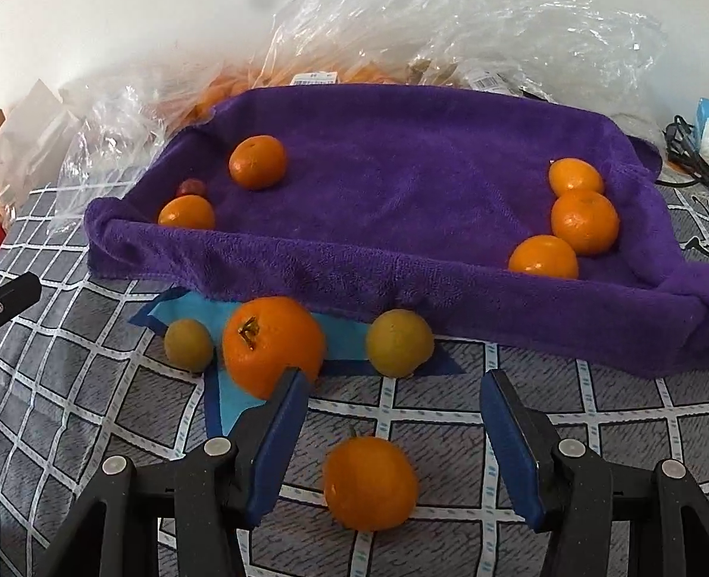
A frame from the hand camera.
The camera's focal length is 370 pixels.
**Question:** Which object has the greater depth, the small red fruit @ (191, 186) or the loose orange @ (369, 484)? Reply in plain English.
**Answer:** The small red fruit is deeper.

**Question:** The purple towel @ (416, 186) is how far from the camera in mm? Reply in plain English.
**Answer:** About 222 mm.

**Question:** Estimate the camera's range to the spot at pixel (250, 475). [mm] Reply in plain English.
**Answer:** About 69 mm from the camera.

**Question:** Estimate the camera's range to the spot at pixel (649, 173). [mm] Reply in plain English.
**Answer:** 163 mm.

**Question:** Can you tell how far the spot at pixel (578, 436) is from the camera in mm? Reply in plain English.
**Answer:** The depth is 116 mm.

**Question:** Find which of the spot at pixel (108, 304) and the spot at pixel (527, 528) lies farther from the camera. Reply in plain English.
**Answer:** I'd go with the spot at pixel (108, 304).

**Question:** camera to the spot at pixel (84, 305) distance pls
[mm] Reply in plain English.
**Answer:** Around 191 mm.

